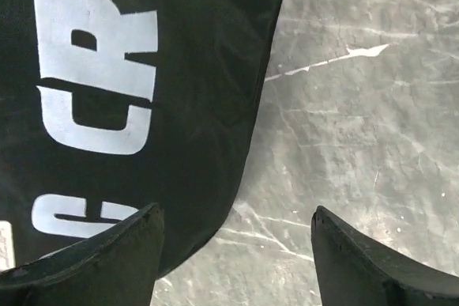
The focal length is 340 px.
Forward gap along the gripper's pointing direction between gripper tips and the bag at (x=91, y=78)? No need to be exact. 48 mm
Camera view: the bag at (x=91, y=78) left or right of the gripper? left
